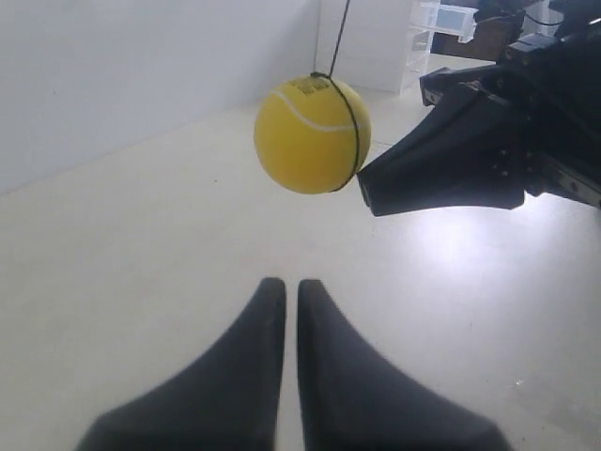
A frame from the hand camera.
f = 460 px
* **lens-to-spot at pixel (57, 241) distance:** 45.0 cm
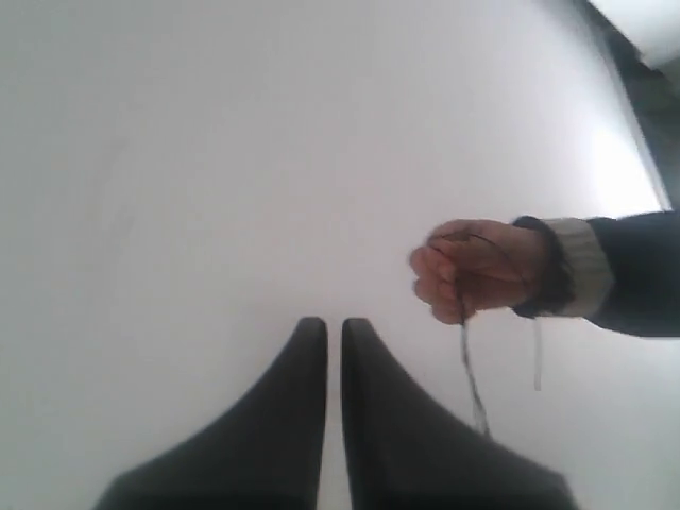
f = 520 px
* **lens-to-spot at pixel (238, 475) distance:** 5.5 cm
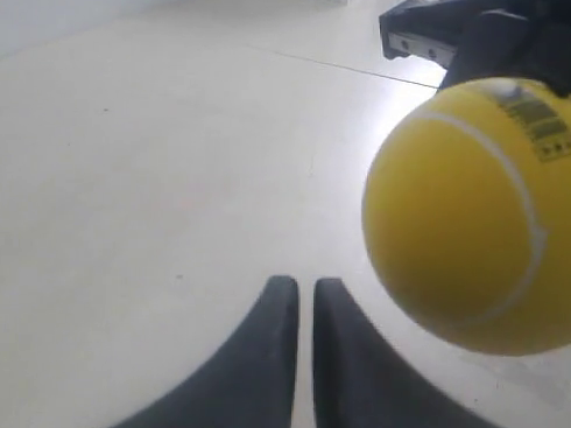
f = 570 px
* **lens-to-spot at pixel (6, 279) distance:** 35.7 cm
